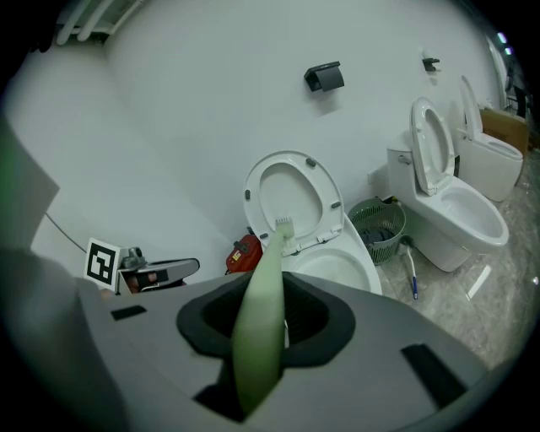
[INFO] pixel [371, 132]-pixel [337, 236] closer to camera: pixel [337, 236]
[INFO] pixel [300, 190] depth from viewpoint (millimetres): 492
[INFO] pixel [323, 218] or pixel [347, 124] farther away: pixel [347, 124]
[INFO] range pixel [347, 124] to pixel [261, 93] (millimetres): 512
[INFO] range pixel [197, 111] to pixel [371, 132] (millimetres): 1060
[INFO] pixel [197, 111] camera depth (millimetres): 562
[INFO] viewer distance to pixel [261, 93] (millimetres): 527
